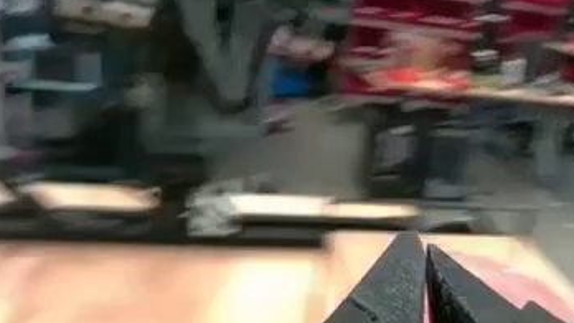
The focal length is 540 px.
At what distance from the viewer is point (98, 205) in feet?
2.589

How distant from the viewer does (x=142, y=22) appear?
1.165ft

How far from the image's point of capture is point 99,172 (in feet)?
9.142

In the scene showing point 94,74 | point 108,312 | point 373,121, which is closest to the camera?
point 108,312

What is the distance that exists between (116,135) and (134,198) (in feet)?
7.181

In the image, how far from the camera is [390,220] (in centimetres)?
80.9

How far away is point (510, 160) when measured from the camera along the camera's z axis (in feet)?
12.571

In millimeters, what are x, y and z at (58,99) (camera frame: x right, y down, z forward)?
(-1060, -291, 2684)

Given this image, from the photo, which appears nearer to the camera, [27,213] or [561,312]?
[561,312]

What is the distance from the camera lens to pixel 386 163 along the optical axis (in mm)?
2985

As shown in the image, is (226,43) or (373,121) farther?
(373,121)

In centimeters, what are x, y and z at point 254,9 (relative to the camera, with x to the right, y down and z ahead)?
(-1.9, -9.6, 34.1)

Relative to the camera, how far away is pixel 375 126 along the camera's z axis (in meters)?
3.038

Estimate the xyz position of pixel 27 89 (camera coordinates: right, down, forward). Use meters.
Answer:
(-1.159, -0.325, 2.595)

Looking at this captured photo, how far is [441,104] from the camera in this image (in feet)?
10.281

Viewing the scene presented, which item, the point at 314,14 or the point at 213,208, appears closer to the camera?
the point at 314,14

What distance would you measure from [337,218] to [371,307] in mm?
744

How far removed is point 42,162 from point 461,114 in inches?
89.99

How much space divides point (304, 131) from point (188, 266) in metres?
3.403

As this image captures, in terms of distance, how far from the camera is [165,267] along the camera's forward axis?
67.4 cm

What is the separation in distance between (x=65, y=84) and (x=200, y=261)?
210.5cm

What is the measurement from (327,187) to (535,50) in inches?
63.51

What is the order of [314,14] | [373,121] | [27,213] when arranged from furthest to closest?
1. [373,121]
2. [27,213]
3. [314,14]
